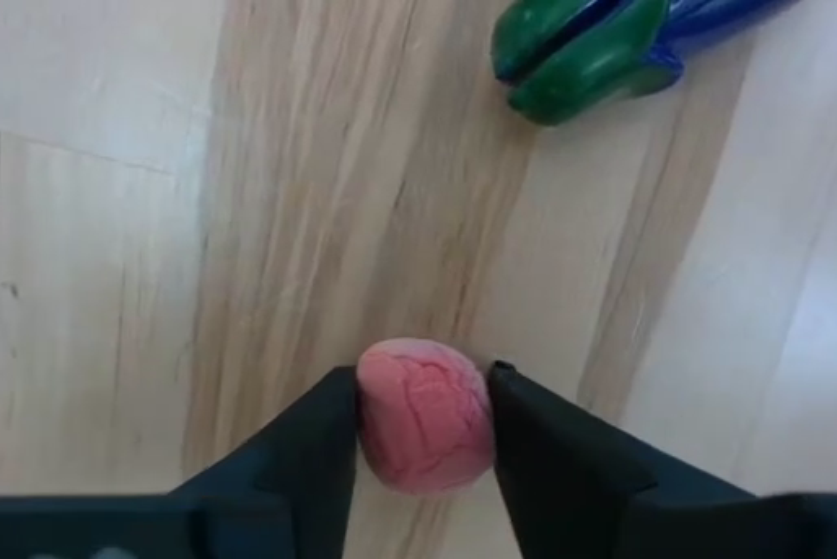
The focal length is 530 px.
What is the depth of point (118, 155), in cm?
9.9
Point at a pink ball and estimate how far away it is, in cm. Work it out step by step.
Pixel: (427, 442)
Edge pixels: (421, 339), (429, 492)
Apparent size = sqrt((429 - 421)**2 + (492 - 339)**2) = 153 px
True size ~ 2.8 cm
Distance from the camera = focal length * true size / apparent size = 530 * 2.8 / 153 = 9.7 cm
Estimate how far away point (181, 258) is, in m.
0.10
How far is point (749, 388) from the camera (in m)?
0.12
